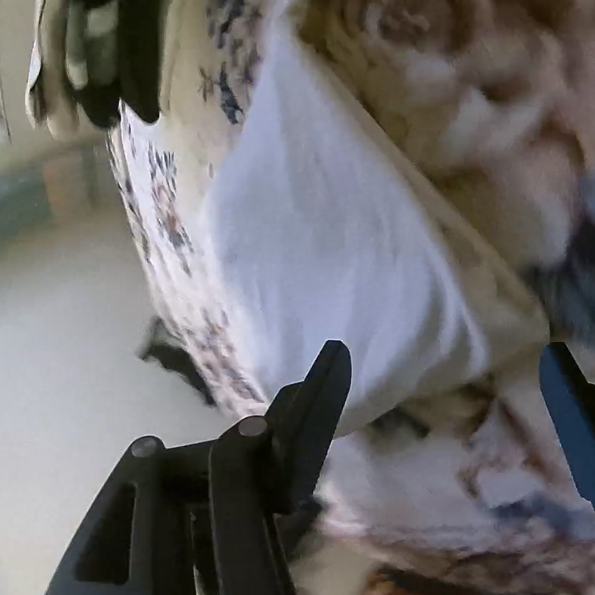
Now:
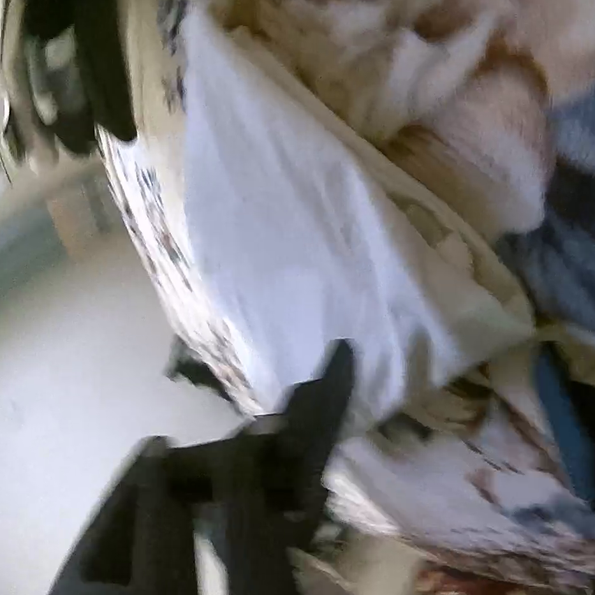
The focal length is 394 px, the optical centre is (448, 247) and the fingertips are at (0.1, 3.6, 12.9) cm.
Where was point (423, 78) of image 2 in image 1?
[482, 133]
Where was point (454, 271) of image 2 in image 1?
[483, 289]
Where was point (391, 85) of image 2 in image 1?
[453, 133]
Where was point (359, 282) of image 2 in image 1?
[393, 290]
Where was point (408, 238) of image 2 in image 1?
[448, 258]
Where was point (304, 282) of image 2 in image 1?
[338, 286]
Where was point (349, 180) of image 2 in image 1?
[399, 202]
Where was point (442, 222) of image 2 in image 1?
[477, 250]
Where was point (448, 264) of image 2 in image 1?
[478, 284]
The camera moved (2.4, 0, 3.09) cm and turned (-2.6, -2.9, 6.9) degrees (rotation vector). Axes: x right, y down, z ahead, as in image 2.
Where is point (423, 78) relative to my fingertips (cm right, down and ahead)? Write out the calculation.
In image 1: (482, 133)
Lens distortion: small
Corrected for the turn = (482, 133) rotated by (2.6, 2.9, -6.9) degrees = (487, 108)
Shift in x = 487 − 423 = 64 px
Pixels from centre = 487 − 448 = 39 px
Depth = (focal length × move right − pixels from centre × move ahead) ÷ shift = (394 × 2.4 − 39 × 3.09) ÷ 64 = (945.6 − 120.51) ÷ 64 = 825.09 ÷ 64 = 12.9 cm
Right of the camera ≈ -0.9 cm
Down from the camera ≈ -5.9 cm
Offset = (right, down, depth) − fingertips = (-0.9, -5.9, 12.9) − (0.1, 3.6, 12.9) = (-1.0, -9.5, 0.0) cm
Between the fingers? no
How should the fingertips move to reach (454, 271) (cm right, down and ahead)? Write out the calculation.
In image 1: (483, 289)
Lens distortion: small
Corrected for the turn = (483, 289) rotated by (2.6, 2.9, -6.9) degrees = (507, 266)
Shift in x = 507 − 454 = 53 px
Pixels from centre = 507 − 448 = 59 px
Depth = (focal length × move right − pixels from centre × move ahead) ÷ shift = (394 × 2.4 − 59 × 3.09) ÷ 53 = (945.6 − 182.31) ÷ 53 = 763.29 ÷ 53 = 14.4 cm
Right of the camera = (x − centre x) × depth ÷ focal length = (454 − 448) × 14.4 ÷ 394 = 0.2 cm
Down from the camera = (y − centre y) × depth ÷ focal length = (271 − 247) × 14.4 ÷ 394 = 0.9 cm
Offset = (right, down, depth) − fingertips = (0.2, 0.9, 14.4) − (0.1, 3.6, 12.9) = (0.1, -2.7, 1.5) cm
Between the fingers? no
